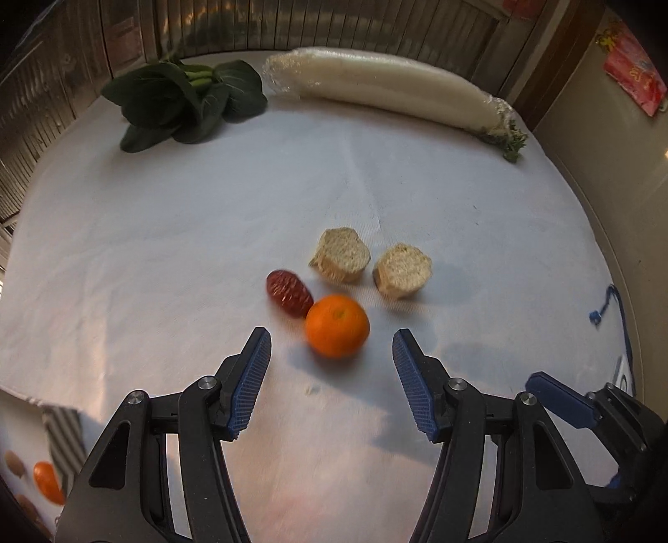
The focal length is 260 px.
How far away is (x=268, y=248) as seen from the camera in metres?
0.15

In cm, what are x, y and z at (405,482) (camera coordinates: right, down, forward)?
(4.3, 12.0, 10.7)

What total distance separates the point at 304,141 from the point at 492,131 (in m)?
0.25

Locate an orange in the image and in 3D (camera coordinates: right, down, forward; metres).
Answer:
(337, 324), at (0.003, 0.024, 0.118)

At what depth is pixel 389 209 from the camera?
7.24 inches

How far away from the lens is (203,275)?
0.464 ft

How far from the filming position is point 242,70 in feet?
0.63

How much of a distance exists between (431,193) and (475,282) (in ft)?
0.28

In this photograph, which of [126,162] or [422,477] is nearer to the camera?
[422,477]

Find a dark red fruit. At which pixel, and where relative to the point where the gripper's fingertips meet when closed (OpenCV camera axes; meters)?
(289,293), offset (-0.021, -0.025, 0.000)

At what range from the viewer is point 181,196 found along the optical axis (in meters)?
0.16

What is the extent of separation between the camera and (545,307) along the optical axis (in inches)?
6.85

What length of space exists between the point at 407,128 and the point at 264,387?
272 millimetres

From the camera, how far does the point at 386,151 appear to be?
21.4 centimetres

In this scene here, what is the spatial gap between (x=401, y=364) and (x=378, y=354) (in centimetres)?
3.3

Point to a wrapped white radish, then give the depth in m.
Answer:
(388, 94), 0.220 m

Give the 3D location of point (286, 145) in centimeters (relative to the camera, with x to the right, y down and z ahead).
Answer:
(-3.8, -10.8, 19.7)

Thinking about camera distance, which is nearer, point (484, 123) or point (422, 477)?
point (422, 477)

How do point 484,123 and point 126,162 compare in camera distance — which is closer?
point 126,162

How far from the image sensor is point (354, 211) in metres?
0.18
